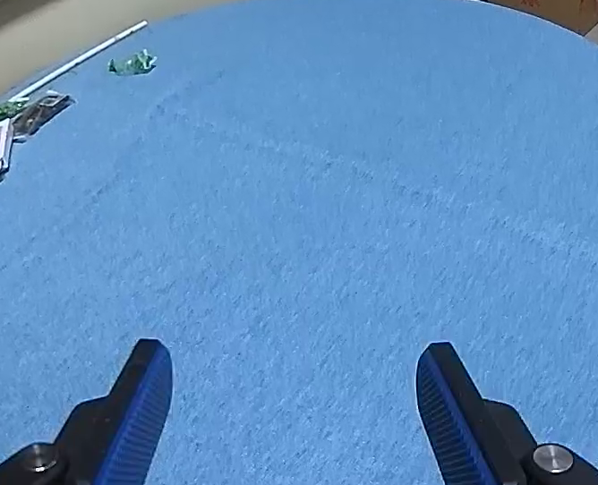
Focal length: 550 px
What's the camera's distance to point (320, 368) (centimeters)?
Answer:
30.2 centimeters
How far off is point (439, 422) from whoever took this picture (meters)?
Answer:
0.101 meters
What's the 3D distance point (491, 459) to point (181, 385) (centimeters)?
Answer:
25.1 centimeters
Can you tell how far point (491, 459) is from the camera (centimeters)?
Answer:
8.0 centimeters
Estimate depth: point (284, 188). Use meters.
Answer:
0.434 meters
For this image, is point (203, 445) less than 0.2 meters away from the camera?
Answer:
no
